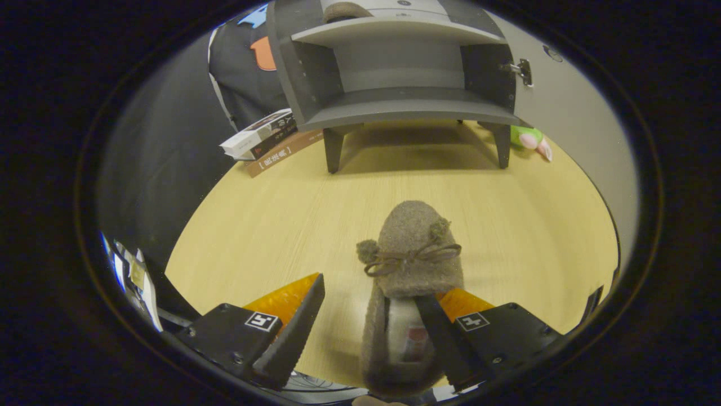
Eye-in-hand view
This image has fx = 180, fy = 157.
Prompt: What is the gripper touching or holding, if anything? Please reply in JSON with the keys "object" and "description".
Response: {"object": "shoe", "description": "a fuzzy brown slip-on shoe with a bow and small pompoms, with one gripper finger in its opening"}

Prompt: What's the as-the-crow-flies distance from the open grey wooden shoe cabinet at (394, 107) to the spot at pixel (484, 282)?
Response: about 30 cm

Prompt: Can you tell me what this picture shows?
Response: A wide-angle view from a gripper shows its two fingers at a fuzzy brown shoe on a light wooden surface, with an open grey cabinet on legs and some books behind it.

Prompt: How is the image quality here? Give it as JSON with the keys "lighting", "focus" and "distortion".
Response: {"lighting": "moderate indoor light with a dark border around the round view", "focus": "slightly soft but objects are recognisable", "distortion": "strong fisheye curvature"}

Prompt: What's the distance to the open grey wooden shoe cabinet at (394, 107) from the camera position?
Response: about 24 cm

